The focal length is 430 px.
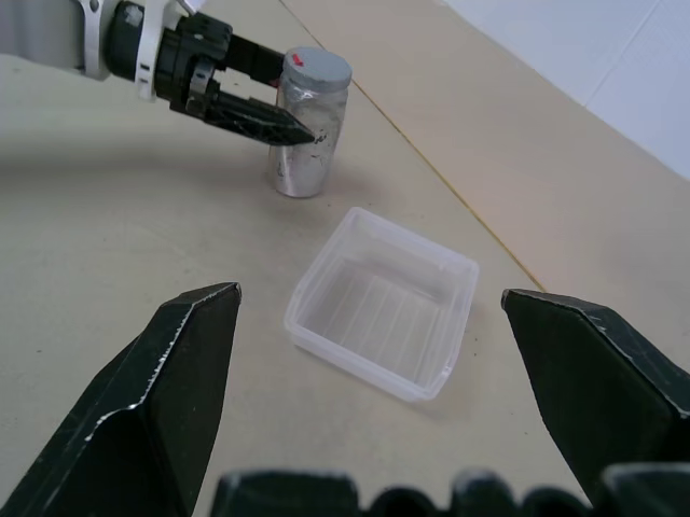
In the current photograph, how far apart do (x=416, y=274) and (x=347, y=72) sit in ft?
0.492

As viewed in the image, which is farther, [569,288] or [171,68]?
[569,288]

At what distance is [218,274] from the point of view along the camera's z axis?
0.286 meters

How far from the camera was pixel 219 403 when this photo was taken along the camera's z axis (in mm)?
88

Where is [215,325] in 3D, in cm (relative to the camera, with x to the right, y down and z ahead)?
(-2.5, 1.4, 8.6)

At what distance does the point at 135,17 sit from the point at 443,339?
27.8 cm

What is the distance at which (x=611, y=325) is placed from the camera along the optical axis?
7.2 cm

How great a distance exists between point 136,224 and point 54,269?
59 millimetres

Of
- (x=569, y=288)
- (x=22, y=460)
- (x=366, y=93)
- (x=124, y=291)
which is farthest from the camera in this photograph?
(x=366, y=93)

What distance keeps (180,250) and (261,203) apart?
0.079m

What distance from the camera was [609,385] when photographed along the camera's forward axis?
68mm

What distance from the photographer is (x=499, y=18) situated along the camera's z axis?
29.20 inches

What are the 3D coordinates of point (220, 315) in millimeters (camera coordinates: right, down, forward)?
(-25, 12, 90)

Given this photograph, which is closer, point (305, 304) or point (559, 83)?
point (305, 304)

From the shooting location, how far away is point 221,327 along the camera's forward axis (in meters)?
0.091

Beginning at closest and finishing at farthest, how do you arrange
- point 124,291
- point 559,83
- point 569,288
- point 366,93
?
1. point 124,291
2. point 569,288
3. point 366,93
4. point 559,83

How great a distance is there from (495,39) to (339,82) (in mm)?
610

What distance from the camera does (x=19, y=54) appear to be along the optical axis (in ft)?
0.832

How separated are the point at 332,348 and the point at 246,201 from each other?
0.145 meters

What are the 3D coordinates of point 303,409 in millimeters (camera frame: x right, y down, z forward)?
(-20, 85, 238)

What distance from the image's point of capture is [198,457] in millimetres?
74

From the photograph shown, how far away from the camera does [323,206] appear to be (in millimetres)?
354

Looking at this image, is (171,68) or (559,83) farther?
(559,83)
